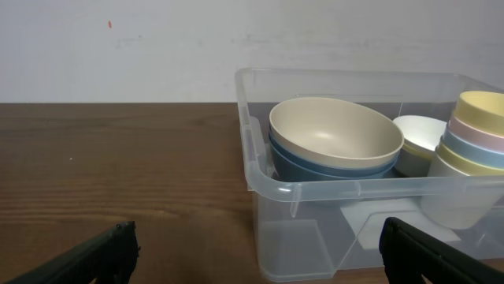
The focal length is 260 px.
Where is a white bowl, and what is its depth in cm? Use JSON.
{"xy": [333, 131], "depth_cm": 39.2}
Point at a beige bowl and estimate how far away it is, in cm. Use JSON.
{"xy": [471, 110], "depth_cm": 24.3}
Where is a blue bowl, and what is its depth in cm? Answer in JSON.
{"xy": [349, 173], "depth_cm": 26.9}
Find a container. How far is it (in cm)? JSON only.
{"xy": [319, 218], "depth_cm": 19.4}
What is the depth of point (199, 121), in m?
0.523
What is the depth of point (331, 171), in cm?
27.1
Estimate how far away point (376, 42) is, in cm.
57.2
